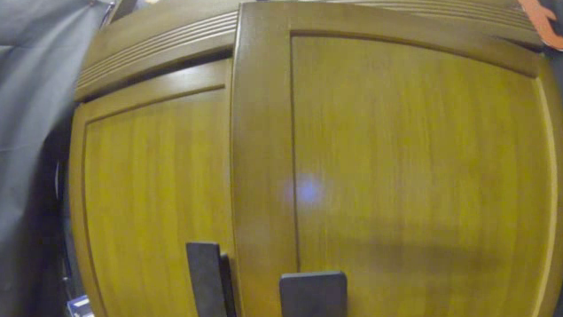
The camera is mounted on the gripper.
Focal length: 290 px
camera to the point at (135, 315) distance pls
Report lengths in cm.
roughly 26.7 centimetres

How far away does the point at (380, 191) sit from the point where this was shot, in cm?
roughly 15.6 centimetres

Could you check which is nearer to the camera, the point at (227, 89) or the point at (203, 262)?
the point at (203, 262)

